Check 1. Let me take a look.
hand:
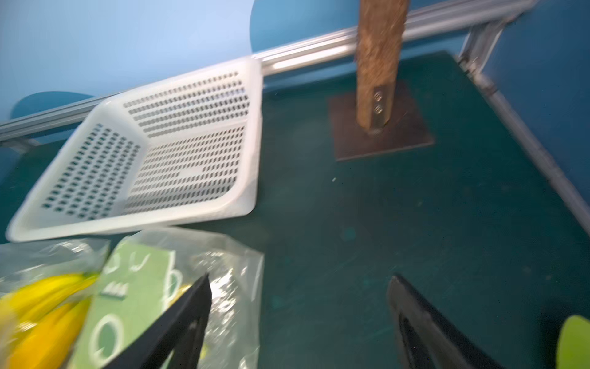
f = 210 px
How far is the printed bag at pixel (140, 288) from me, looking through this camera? approx. 8.6 inches
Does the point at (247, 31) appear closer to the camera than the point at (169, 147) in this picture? yes
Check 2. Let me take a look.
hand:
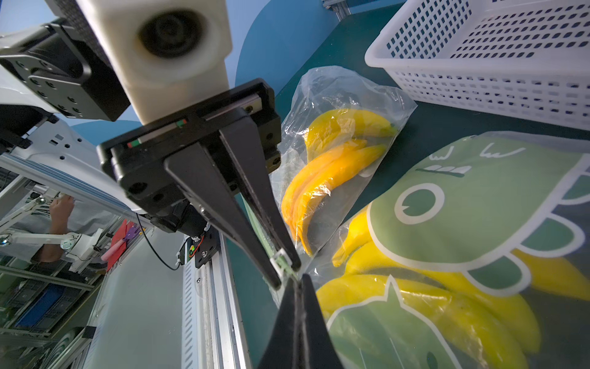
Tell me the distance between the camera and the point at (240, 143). approx. 4.2 inches
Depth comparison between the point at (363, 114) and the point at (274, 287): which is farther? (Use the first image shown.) the point at (363, 114)
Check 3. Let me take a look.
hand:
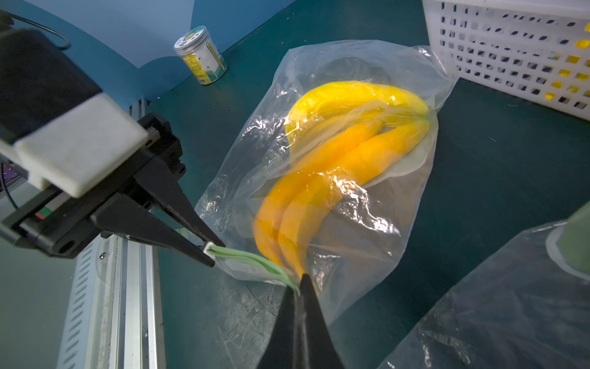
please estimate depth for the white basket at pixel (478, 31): approx. 7.8 inches
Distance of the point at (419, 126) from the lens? approx. 8.2 inches
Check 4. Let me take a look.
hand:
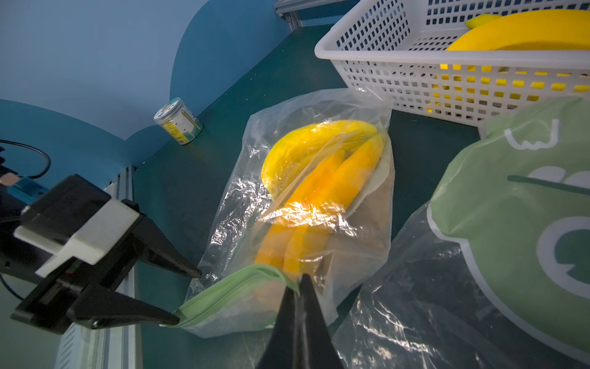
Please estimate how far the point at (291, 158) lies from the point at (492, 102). approx. 7.8 inches
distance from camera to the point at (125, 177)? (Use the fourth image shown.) approx. 23.5 inches
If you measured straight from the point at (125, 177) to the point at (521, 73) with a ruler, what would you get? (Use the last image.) approx. 31.5 inches
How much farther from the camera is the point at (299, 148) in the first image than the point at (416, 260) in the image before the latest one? 7.3 inches
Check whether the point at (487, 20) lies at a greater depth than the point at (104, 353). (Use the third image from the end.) no
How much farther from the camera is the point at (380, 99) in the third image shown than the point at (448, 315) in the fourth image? 2.5 inches
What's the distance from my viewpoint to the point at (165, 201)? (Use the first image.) approx. 14.4 inches
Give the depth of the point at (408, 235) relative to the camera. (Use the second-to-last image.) approx. 7.4 inches
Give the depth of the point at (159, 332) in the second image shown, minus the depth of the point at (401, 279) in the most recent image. 10.1 inches
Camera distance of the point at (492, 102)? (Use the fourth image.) approx. 7.7 inches
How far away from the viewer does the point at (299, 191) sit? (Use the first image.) approx. 12.6 inches
